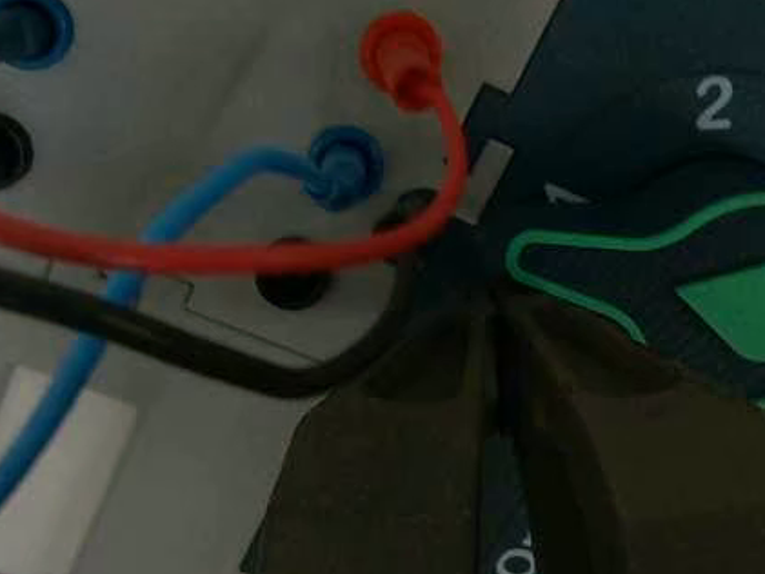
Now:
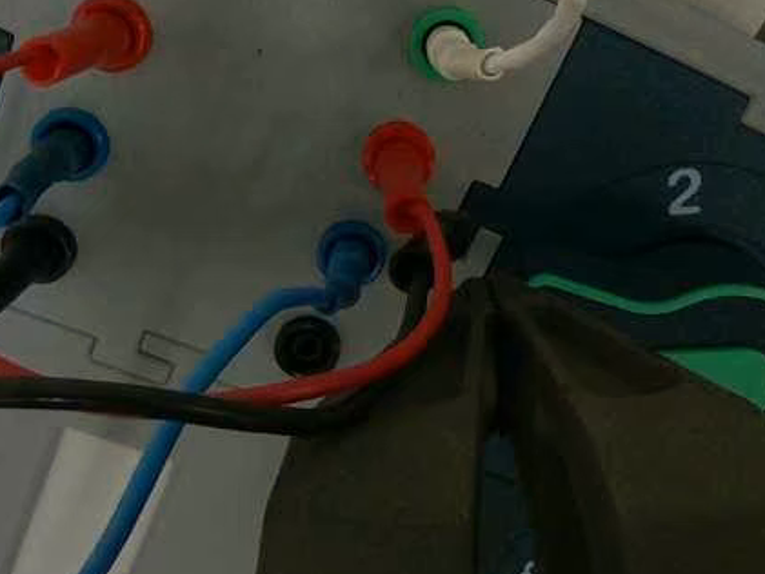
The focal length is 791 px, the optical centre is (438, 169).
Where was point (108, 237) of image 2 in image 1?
[69, 141]
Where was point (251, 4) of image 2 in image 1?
out of view
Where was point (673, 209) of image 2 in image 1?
[701, 123]
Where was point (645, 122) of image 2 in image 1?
[674, 22]
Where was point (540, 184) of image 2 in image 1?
[556, 90]
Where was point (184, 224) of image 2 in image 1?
[155, 126]
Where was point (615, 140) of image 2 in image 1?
[639, 41]
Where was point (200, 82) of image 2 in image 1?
out of view
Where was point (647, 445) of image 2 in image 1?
on the gripper
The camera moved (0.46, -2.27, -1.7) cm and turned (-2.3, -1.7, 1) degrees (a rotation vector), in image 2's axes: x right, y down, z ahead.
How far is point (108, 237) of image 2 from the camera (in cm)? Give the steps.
Match in image 1: (69, 141)
Lens distortion: small
Corrected for the turn = (69, 141) rotated by (2.3, 1.7, -1) degrees = (96, 116)
Parallax in y = 116 - 237 = -121 px
Pixels from centre = 116 - 169 = -53 px
Depth = (focal length × move down - pixels from centre × move ahead) / parallax = (791 × (-2.27) - (-53) × (-1.7)) / (-121) = (-1795.57 - 90.1) / (-121) = -1885.67 / (-121) = 15.6 cm
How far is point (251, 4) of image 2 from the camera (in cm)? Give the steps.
Match in image 1: out of view, so can't triangulate
Depth by eye ≈ 14.1 cm
